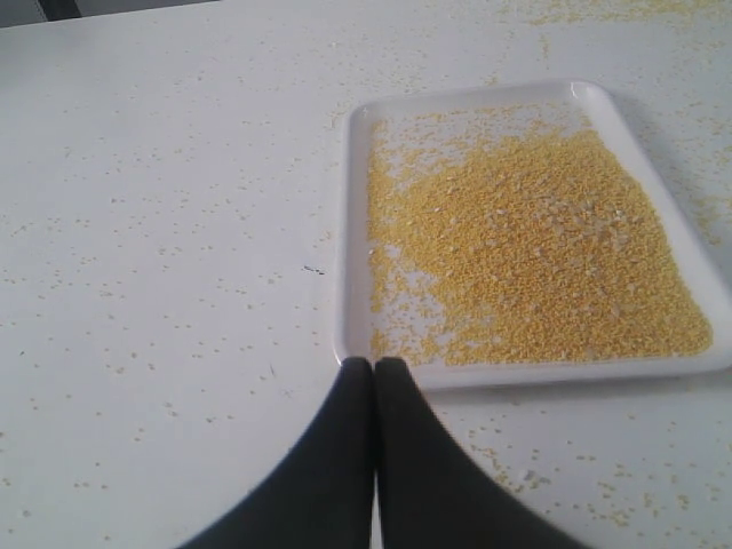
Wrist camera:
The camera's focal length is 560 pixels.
Between the surface at 438,78 and the surface at 496,472, which is further from where the shot was taken?
the surface at 438,78
Let me know whether the surface at 381,211 is farther from the camera than 80 cm. Reply YES or NO.
NO
In this photo, does the surface at 683,434 lie less than 10 cm from the point the shot was taken from? Reply YES or NO.
NO
ok so the surface at 604,504 and the surface at 185,101, which one is further away from the camera in this shot
the surface at 185,101
